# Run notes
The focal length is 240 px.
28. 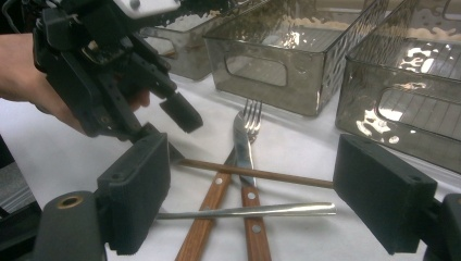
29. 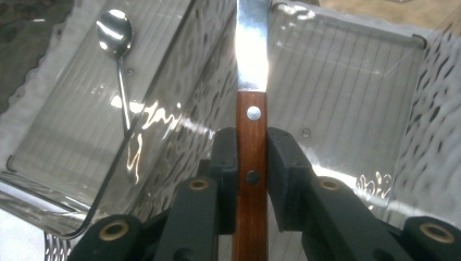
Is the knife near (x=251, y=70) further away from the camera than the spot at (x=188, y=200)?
yes

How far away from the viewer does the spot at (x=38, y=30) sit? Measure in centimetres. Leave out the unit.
21.6

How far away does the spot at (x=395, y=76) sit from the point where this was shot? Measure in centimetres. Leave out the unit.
20.9

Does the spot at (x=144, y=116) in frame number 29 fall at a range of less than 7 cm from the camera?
no

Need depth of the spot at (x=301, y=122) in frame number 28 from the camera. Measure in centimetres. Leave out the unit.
25.9

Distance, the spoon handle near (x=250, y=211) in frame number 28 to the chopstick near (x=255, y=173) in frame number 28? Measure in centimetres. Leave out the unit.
4.0

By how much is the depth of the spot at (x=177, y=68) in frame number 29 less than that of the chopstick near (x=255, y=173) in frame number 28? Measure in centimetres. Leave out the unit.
3.7

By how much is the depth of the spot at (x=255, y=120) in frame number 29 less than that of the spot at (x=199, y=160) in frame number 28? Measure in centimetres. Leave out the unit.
15.7

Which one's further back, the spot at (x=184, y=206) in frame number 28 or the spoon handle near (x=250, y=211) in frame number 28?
spot at (x=184, y=206) in frame number 28

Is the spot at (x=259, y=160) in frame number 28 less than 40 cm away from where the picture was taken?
yes

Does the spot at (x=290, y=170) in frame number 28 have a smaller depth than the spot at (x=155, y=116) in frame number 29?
no

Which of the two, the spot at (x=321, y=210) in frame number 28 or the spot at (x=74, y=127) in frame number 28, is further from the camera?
spot at (x=74, y=127) in frame number 28

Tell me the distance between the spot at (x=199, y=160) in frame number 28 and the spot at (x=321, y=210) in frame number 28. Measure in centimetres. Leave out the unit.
12.4

